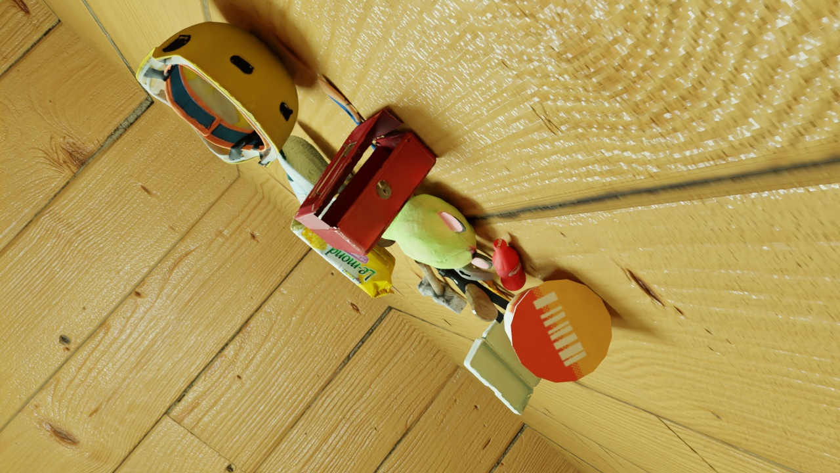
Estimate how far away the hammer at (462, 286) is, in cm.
91.4
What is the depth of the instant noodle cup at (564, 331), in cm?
79.0
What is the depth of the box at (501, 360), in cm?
123.5
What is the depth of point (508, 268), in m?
0.806
